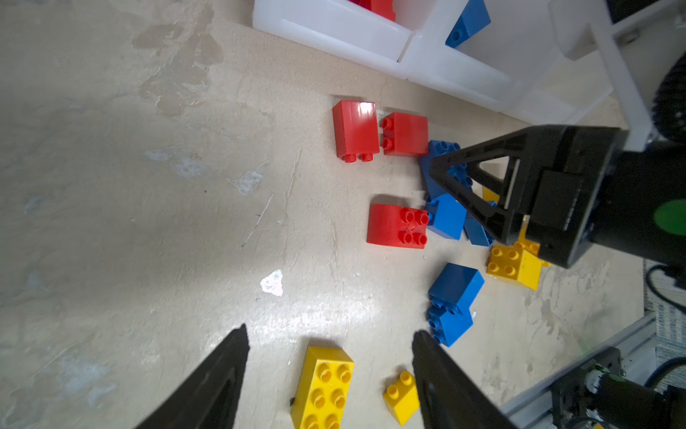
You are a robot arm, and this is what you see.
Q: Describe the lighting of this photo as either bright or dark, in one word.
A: Bright
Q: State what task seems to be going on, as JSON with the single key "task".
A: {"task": "picking up or sorting toy building bricks"}
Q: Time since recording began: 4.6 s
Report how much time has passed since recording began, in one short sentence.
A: 4.6 s have passed since recording began.
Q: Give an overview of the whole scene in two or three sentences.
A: Red, blue and yellow toy bricks are scattered on a worn, light-coloured surface. A white divided container at the top holds some red and blue pieces. A black robotic gripper reaches in from the right, and two dark fingers show at the bottom edge.
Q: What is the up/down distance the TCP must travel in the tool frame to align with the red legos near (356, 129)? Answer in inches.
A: Up 2.1 inches.
